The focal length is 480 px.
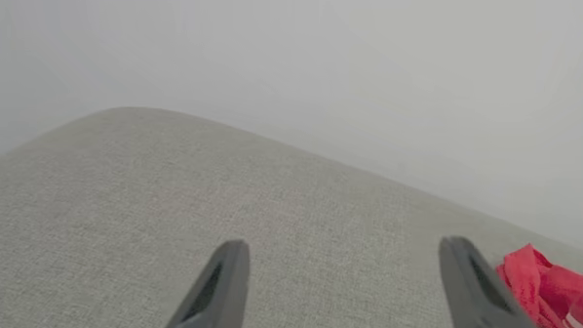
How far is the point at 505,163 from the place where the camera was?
634 millimetres

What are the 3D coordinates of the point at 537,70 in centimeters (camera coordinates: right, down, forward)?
(30.8, -11.7, 57.4)

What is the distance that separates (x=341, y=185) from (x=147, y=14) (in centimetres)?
36.9

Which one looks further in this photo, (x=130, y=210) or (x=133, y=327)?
(x=130, y=210)

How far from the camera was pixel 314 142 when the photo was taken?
67.4 cm

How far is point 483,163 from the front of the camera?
0.640m

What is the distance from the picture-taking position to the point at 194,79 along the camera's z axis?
2.200 feet

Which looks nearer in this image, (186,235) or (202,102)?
(186,235)

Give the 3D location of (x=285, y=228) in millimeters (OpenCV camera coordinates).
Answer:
(-4, 50, 368)

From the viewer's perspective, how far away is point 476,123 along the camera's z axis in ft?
2.030

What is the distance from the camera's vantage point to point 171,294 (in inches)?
11.52

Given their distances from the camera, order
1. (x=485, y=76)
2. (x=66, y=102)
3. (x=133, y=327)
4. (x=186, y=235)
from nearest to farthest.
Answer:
(x=133, y=327), (x=186, y=235), (x=485, y=76), (x=66, y=102)

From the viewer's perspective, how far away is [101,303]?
0.280m

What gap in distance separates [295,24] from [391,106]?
16.1 centimetres

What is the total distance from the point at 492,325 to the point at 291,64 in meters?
0.584

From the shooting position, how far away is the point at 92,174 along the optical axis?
38.5 centimetres

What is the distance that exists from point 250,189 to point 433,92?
31.8 centimetres

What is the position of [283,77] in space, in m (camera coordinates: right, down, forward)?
(-0.010, -0.113, 0.644)

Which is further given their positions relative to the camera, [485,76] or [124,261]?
[485,76]

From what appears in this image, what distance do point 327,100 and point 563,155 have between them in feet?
1.079

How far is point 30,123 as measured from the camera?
2.464 ft

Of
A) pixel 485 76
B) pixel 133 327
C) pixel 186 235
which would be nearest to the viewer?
pixel 133 327

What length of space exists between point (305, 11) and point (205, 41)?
139mm
